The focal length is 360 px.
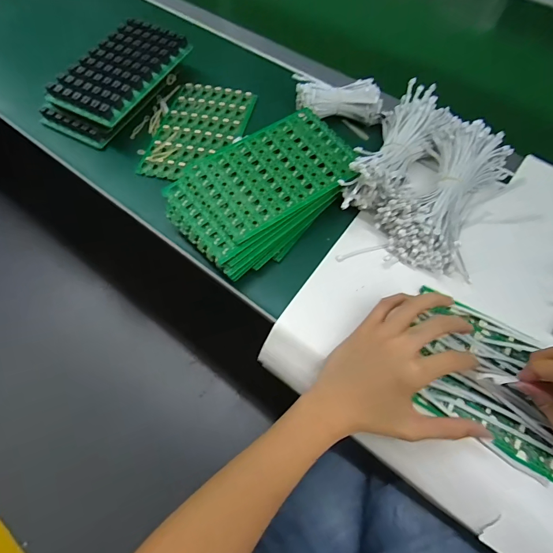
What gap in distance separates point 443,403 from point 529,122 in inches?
39.09

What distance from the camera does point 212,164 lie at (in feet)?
1.37

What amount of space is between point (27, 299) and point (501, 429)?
1.43m

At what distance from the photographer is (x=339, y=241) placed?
16.82 inches

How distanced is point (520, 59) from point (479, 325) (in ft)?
3.04

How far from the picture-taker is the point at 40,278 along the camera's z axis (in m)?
1.28

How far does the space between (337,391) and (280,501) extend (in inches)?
4.55

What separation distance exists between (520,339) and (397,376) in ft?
0.57

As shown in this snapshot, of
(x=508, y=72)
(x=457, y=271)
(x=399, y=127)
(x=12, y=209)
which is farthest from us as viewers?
(x=12, y=209)

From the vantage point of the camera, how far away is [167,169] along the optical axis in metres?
0.47

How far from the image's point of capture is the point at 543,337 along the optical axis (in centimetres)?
38.5

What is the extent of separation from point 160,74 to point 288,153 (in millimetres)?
237

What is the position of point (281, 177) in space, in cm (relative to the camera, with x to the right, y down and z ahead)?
(0.6, -11.5, 41.3)

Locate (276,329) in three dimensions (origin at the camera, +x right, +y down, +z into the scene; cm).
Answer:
(0.0, 5.8, 38.4)

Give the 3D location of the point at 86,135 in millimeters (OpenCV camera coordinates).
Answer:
(-266, -197, 496)

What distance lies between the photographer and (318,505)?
1.430 feet

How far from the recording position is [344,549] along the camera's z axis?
0.40 metres

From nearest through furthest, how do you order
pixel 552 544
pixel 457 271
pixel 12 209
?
pixel 552 544
pixel 457 271
pixel 12 209

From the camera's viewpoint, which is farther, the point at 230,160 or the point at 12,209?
the point at 12,209

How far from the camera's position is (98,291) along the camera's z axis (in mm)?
1325

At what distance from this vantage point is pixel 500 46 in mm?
970

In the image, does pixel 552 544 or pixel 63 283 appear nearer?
pixel 552 544

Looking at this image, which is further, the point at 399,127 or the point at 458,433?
the point at 399,127
